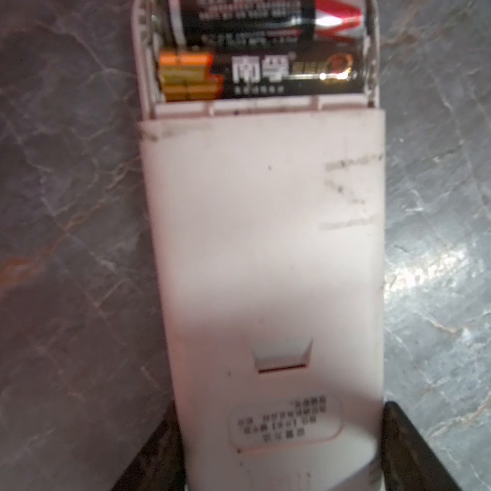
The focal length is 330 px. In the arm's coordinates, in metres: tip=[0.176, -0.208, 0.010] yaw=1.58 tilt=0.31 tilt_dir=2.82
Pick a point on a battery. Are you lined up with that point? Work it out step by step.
Battery: pixel (219, 20)
Where the gripper would land: (279, 426)
Gap right in the image ≈ -0.014 m
Gap up in the image ≈ 0.095 m
Image right, in the arm's axes = (cos(yaw), sin(yaw)) = (cos(1.58), sin(1.58)) = (-0.009, 1.000)
Image up, in the arm's axes = (-sin(yaw), cos(yaw)) = (-1.000, -0.009)
Move = gap right · image right + gap up · image up = -0.014 · (-0.009, 1.000) + 0.095 · (-1.000, -0.009) = (-0.095, -0.015) m
New position = tip + move = (0.176, -0.208) + (-0.095, -0.015) = (0.081, -0.223) m
Distance to move = √((-0.095)² + (-0.015)²) = 0.096 m
Lined up (within 0.02 m)? 0.096 ≥ 0.02, so no
